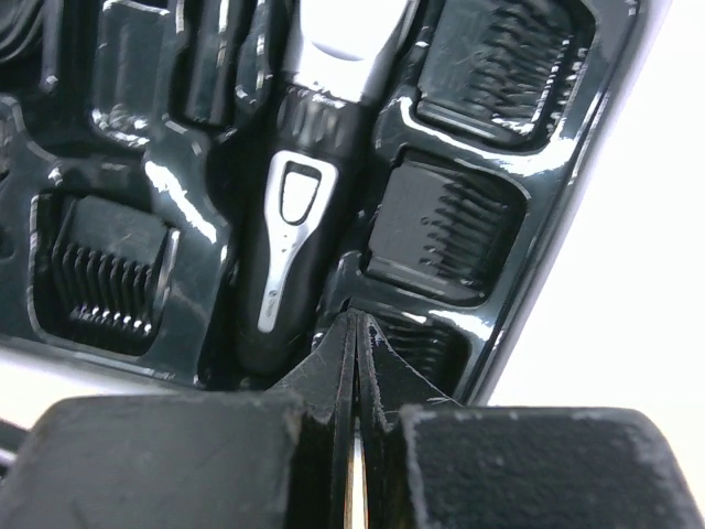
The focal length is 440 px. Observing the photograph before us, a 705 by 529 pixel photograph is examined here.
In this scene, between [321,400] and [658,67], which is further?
[658,67]

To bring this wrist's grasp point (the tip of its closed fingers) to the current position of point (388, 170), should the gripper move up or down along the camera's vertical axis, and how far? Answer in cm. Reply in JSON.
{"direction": "up", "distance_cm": 5.4}

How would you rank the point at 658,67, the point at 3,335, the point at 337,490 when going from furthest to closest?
the point at 3,335
the point at 658,67
the point at 337,490

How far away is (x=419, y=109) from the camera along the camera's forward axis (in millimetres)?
150

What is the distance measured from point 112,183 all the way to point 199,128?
44mm

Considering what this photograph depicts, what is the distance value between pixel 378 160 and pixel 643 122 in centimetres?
10.8

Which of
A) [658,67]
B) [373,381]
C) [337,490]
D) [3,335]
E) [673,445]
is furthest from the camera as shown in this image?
[673,445]

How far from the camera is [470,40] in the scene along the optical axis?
0.145 meters

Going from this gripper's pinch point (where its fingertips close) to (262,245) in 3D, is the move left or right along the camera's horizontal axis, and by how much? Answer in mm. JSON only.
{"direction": "left", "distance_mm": 37}

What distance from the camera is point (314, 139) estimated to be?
153mm

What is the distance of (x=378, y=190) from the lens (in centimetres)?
16.0

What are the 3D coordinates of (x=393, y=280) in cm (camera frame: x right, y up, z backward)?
(1.3, -0.4, -16.8)

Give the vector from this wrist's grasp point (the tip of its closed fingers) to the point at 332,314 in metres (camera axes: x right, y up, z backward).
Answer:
(-0.010, 0.000, -0.027)

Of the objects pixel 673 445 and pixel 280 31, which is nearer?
pixel 280 31

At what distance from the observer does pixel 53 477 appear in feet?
0.098

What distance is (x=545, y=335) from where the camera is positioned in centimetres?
23.2

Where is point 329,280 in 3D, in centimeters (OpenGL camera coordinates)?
(-1.2, -0.4, -17.1)

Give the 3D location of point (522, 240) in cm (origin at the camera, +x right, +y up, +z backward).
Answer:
(6.0, 1.1, -16.1)

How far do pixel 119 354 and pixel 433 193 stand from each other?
0.142 metres

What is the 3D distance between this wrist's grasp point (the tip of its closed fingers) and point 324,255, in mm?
35

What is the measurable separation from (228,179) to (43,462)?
5.62 inches

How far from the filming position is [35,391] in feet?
0.803

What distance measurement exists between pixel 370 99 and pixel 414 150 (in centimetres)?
2.3

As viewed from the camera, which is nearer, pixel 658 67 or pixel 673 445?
pixel 658 67

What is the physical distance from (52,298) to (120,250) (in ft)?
0.112

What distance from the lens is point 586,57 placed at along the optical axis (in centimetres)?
14.2

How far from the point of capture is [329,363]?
0.097m
